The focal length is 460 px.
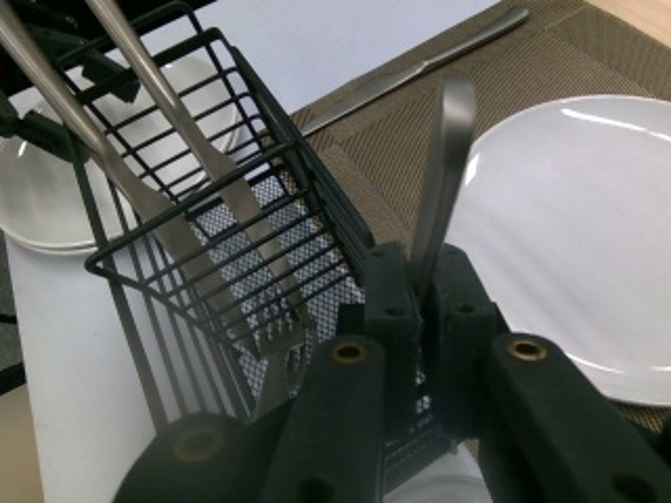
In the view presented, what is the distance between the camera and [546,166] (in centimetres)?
28.4

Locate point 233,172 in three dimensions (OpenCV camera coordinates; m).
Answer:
(-0.031, -0.025, 0.145)

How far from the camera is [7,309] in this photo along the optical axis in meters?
1.24

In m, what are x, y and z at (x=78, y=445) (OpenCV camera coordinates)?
(-0.144, 0.110, 0.269)

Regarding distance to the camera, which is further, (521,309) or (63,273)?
(63,273)

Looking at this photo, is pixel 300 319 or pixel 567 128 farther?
pixel 567 128

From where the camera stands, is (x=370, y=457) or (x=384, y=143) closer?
(x=370, y=457)

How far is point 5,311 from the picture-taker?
4.066 ft

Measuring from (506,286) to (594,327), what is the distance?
49 millimetres

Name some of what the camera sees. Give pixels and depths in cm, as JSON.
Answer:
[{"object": "knife", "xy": [372, 91], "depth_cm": 36.5}, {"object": "white plate", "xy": [653, 229], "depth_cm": 24.8}, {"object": "woven placemat", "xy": [391, 135], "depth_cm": 33.8}]

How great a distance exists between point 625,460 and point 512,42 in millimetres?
386

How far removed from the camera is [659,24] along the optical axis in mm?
360

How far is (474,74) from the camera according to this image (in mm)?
352

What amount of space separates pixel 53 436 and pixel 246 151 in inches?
8.67

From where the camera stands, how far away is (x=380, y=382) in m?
0.07

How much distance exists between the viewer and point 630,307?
229 mm

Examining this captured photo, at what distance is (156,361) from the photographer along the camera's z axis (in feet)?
0.94

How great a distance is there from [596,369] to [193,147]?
221mm
